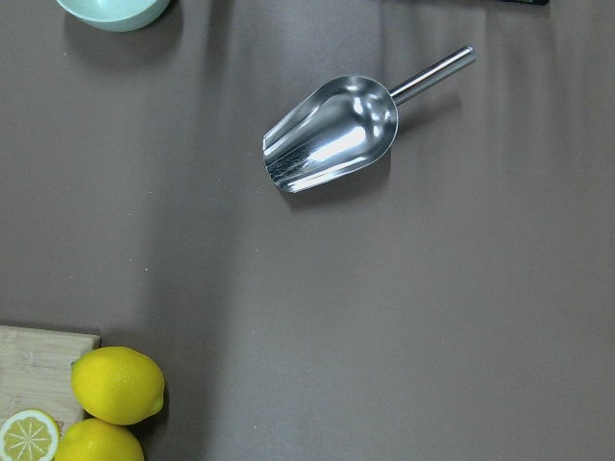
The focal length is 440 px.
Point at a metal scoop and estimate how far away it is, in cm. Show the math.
Position in the image: (342, 129)
Edges: (265, 164), (474, 60)
Apparent size = sqrt((474 - 265)^2 + (164 - 60)^2) = 233 px
Actual size ≈ 23.7 cm
Depth = focal length * actual size / apparent size = 440 * 23.7 / 233 = 44.8 cm
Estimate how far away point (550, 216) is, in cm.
48.1
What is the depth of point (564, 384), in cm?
46.0
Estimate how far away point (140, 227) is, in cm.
47.8
